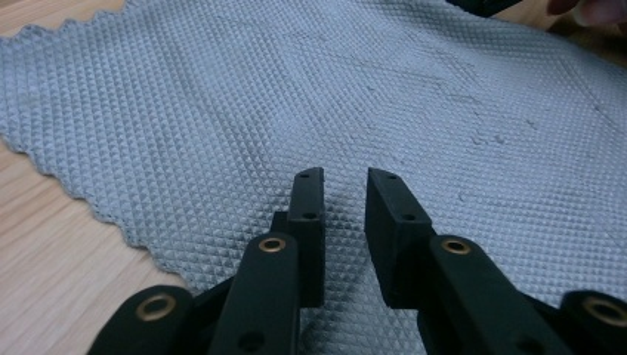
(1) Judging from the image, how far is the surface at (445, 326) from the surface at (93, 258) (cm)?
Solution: Approximately 11.0 cm.
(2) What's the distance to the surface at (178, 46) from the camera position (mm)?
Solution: 165 mm, roughly.
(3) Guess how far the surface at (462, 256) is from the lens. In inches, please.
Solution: Roughly 2.5 in.
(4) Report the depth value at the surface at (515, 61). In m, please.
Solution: Estimated at 0.202 m.
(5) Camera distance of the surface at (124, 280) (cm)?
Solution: Close to 10.6 cm.
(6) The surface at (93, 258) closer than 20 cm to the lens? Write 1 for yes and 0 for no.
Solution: 1
